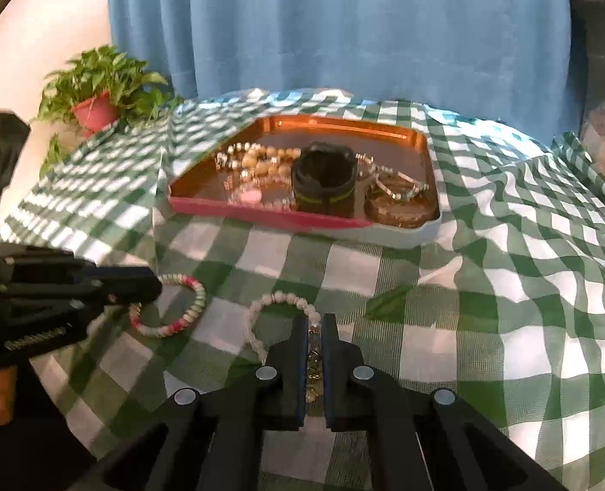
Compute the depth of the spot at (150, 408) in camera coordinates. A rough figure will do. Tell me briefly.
That's 0.10 metres.
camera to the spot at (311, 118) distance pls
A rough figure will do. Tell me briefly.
Looks like 0.38 metres.
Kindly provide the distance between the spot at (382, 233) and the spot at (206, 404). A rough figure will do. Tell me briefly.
approx 0.14 metres
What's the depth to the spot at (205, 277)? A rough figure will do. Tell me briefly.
Looks like 0.17 metres.
